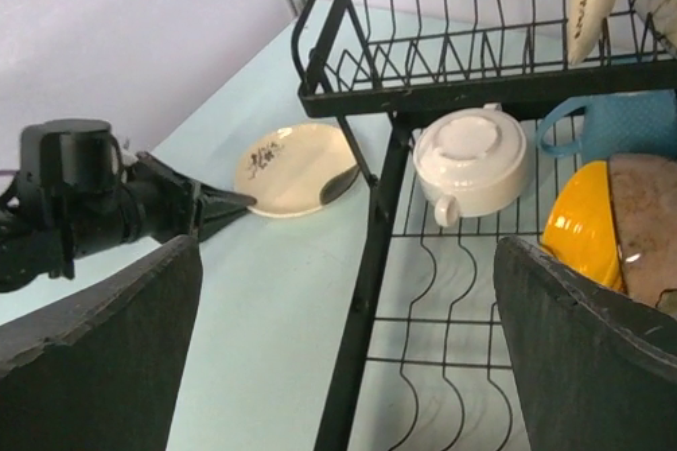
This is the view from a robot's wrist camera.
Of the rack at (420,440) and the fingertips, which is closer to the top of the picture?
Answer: The fingertips are closer to the top edge than the rack at (420,440).
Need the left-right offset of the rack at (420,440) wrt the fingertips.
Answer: 5.5 cm right to line up with the rack at (420,440).
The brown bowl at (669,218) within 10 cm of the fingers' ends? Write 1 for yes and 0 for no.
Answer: 0
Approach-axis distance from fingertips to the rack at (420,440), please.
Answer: About 4.2 cm, forward only.
